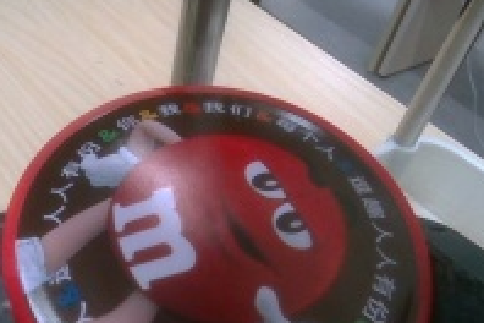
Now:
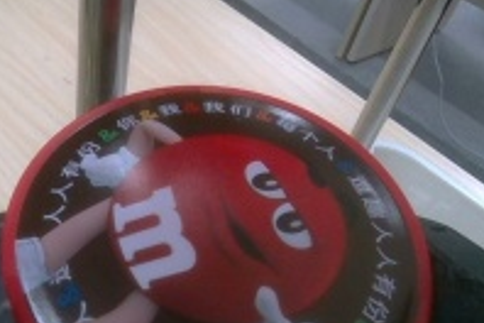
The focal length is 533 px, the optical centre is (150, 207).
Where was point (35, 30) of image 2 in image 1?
[87, 36]
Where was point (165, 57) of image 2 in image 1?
hidden
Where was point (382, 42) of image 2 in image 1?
[414, 57]
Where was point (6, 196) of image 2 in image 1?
hidden
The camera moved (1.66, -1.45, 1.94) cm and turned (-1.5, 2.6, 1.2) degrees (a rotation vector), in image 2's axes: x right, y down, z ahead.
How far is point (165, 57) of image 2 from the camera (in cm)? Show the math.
In image 1: hidden, so can't triangulate
Depth ≈ 44.5 cm
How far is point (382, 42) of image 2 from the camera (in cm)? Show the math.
In image 1: (414, 57)
Lens distortion: small
Corrected for the turn = (414, 57) rotated by (1.5, -2.6, -1.2) degrees = (383, 40)
Disparity in y = 40 − 42 = -2 px, too small to triangulate
Depth ≈ 185.0 cm
